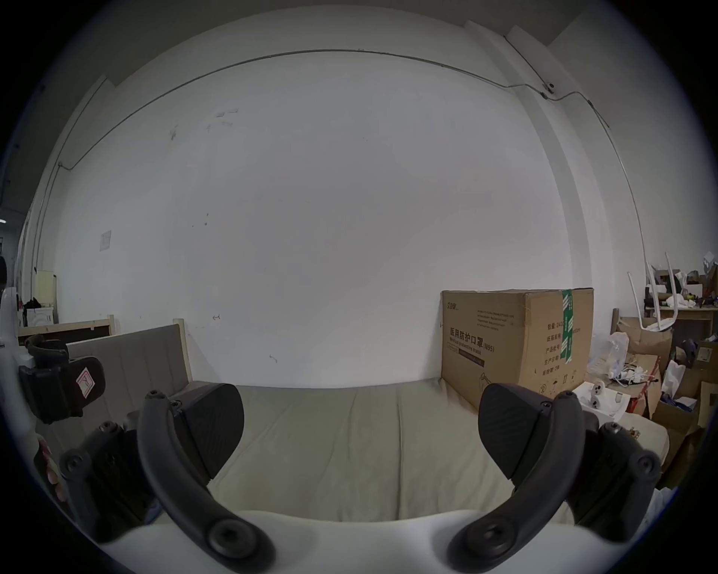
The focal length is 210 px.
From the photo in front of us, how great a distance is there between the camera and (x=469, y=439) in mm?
529

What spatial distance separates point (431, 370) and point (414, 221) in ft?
2.775

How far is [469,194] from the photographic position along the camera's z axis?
3.743 feet

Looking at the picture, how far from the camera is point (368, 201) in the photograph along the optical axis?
3.595 ft

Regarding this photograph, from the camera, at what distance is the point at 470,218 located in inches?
44.87

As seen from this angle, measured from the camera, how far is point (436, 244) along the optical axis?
3.685ft

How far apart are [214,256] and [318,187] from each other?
27.82 inches

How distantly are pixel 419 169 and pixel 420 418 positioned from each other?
4.268 feet

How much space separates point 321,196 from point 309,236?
23.3 cm

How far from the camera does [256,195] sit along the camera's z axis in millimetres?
1045

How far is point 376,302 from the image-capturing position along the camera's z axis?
43.06 inches

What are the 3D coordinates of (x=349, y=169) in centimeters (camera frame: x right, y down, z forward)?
(-5.6, -67.2, 109.0)

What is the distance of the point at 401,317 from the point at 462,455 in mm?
737

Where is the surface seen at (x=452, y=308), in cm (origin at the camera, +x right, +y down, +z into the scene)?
(47.6, 10.9, 101.4)

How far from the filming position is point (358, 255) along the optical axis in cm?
108.9

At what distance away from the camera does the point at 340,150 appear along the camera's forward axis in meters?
1.087

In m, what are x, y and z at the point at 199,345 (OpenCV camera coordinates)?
(-0.939, 0.345, 0.997)

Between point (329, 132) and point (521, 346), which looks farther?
point (329, 132)

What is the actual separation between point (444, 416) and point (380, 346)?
0.491m

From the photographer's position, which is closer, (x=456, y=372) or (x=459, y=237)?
(x=456, y=372)

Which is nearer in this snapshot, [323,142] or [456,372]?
[456,372]

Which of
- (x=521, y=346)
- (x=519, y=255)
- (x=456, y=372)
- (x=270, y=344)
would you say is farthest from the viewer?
(x=519, y=255)

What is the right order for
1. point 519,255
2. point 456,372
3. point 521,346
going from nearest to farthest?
1. point 521,346
2. point 456,372
3. point 519,255
